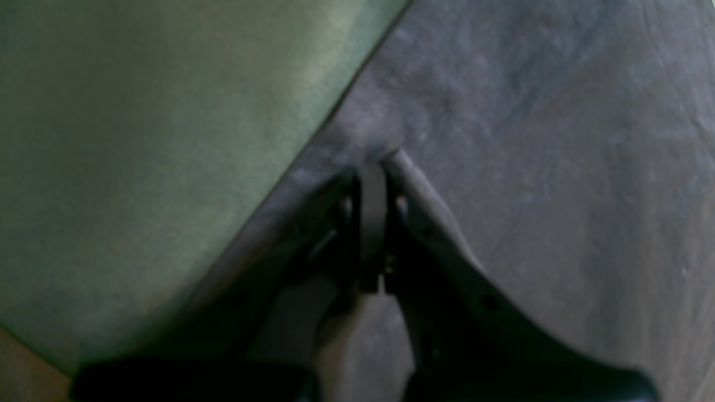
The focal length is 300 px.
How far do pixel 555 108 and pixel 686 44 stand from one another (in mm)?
96

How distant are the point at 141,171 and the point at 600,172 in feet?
0.665

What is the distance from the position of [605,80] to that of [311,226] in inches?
6.34

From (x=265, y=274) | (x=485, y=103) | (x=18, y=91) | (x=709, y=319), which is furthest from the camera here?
(x=709, y=319)

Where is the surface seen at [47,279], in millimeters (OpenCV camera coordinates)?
(-106, 25, 100)

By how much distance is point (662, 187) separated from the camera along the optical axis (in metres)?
0.167

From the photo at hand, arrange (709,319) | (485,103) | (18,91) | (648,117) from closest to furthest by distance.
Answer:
(18,91) < (485,103) < (648,117) < (709,319)

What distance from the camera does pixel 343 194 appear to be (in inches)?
4.02

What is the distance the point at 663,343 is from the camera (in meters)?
0.183

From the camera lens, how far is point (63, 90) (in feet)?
0.316

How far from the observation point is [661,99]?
15.9 cm

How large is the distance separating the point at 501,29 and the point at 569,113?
0.170ft

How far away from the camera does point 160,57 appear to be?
102 mm

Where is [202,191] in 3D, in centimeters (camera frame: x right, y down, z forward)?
(-5.8, -0.5, 10.9)

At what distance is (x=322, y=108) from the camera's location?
0.117 meters

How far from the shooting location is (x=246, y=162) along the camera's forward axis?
0.368 ft

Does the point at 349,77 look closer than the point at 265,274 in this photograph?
No

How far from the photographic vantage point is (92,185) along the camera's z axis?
101 mm

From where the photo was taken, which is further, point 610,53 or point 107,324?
point 610,53

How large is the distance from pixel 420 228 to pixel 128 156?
0.101 m

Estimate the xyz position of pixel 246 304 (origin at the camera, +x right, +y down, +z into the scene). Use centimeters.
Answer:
(-2.4, 2.0, 6.1)

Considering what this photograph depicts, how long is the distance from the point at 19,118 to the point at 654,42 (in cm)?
27.2

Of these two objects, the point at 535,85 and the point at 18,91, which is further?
the point at 535,85
